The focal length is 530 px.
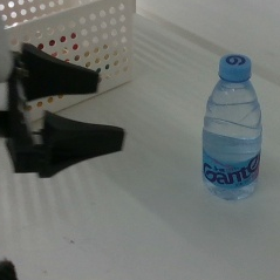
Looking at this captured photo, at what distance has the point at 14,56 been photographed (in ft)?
1.513

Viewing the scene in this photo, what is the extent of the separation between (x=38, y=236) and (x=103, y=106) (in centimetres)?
23.8

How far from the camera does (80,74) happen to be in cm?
53.0

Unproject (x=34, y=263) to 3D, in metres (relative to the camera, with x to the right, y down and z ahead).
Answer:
(-0.104, 0.124, 0.545)

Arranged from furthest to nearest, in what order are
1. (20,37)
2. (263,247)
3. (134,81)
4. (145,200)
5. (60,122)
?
(134,81)
(20,37)
(145,200)
(263,247)
(60,122)

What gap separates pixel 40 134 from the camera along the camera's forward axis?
0.434 metres

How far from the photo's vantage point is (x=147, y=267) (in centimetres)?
53.1

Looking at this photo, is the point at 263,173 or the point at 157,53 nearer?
the point at 263,173

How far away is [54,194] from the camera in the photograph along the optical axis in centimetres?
62.2

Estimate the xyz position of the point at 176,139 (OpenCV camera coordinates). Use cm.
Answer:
(4.7, -0.2, 68.9)

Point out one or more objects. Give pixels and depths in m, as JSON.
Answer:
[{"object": "bottle", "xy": [233, 131], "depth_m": 0.535}]

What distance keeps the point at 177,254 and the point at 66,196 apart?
15.3cm

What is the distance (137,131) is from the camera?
0.704m

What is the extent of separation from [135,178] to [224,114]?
0.155 meters

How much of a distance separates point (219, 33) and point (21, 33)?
397mm

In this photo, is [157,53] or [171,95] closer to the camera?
[171,95]

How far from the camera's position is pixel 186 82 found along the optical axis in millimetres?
787

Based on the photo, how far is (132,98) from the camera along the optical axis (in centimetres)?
76.2
